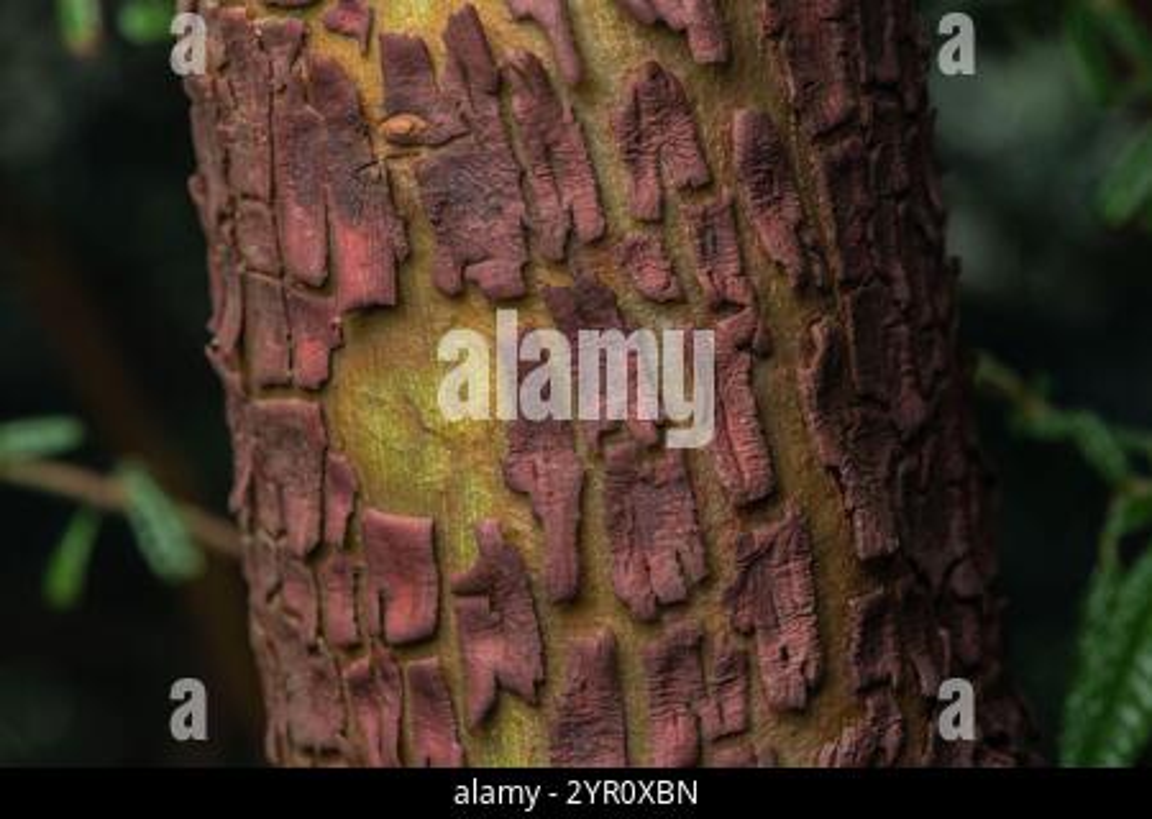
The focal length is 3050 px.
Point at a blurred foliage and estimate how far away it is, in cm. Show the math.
Pixel: (160, 528)
Edges: (126, 461), (188, 579)
Size in pixels = sqrt((188 - 126)^2 + (579 - 461)^2) = 133 px
Actual size: about 3.8 cm
Distance from the camera = focal length * actual size / size in pixels = 3050 * 3.8 / 133 = 87.1 cm
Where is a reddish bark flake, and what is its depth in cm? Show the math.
Pixel: (474, 177)
Edges: (467, 6), (492, 300)
Size in pixels = sqrt((492 - 467)^2 + (300 - 6)^2) = 295 px
Actual size: about 5.6 cm
Distance from the camera = focal length * actual size / size in pixels = 3050 * 5.6 / 295 = 57.9 cm
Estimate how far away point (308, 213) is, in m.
0.590
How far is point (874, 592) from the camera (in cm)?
59.3
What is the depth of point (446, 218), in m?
0.579
